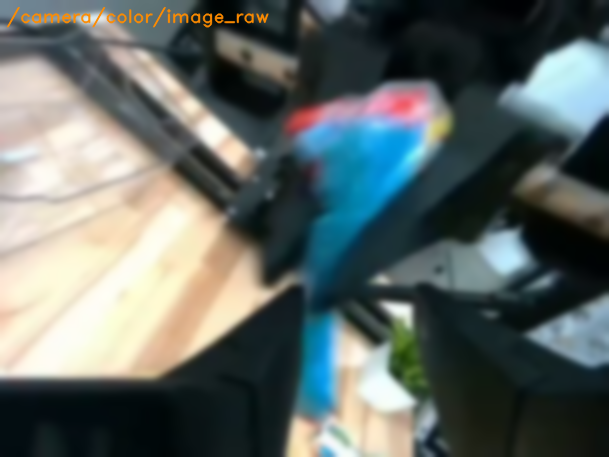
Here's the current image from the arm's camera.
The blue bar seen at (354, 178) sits 10.3 centimeters from the camera.
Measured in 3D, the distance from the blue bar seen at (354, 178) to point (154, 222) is 44.1 centimeters.
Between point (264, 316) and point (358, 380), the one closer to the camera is point (264, 316).
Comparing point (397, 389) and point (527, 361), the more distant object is point (397, 389).
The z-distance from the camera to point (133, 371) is 38.1 centimeters.
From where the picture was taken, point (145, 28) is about 240.2 centimeters away.
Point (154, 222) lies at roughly 50.0 centimeters from the camera.
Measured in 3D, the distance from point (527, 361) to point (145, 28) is 278.0 centimeters.
